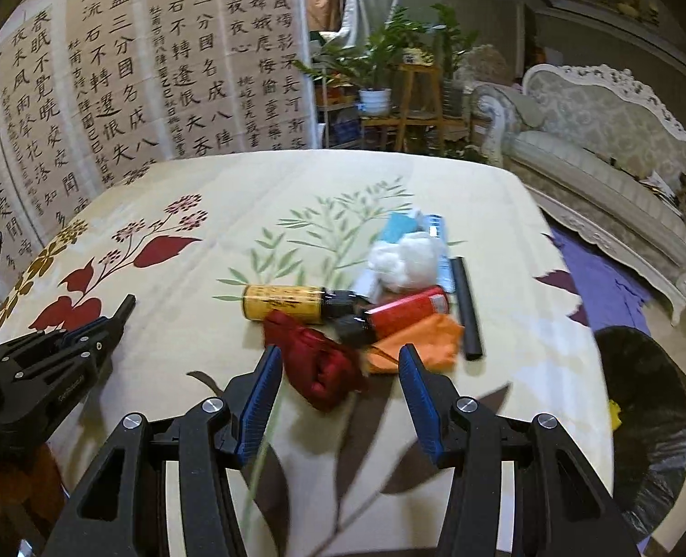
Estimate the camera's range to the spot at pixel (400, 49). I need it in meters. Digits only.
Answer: 1.010
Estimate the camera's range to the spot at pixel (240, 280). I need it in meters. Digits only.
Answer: 0.217
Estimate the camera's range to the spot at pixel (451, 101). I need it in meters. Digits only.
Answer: 1.158
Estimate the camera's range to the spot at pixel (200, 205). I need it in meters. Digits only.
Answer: 0.324
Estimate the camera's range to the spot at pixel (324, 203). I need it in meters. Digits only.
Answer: 0.300
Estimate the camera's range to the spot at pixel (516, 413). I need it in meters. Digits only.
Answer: 0.124
